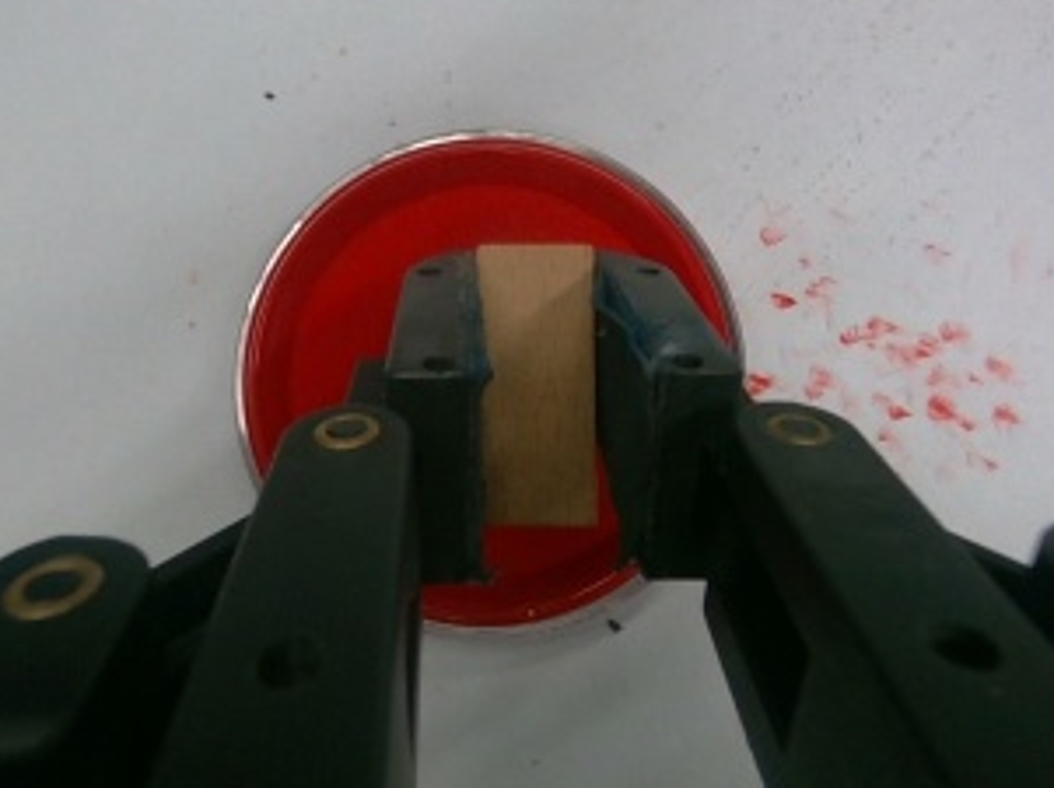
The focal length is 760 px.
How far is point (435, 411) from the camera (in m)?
0.08
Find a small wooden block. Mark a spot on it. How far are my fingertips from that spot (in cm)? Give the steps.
Where the fingertips would meet: pixel (527, 335), depth ≈ 10.8 cm
Small wooden block: pixel (534, 274), depth ≈ 10.4 cm
Forward = object depth − fingertip depth = 10.4 − 10.8 = -0.4 cm
Right of the fingertips ≈ 0.1 cm
Down from the fingertips ≈ -0.8 cm
Total distance = √(forward² + right² + down²) = √((-0.4)² + 0.1² + (-0.8)²) = 0.9 cm
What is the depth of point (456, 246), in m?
0.12
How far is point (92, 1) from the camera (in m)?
0.15
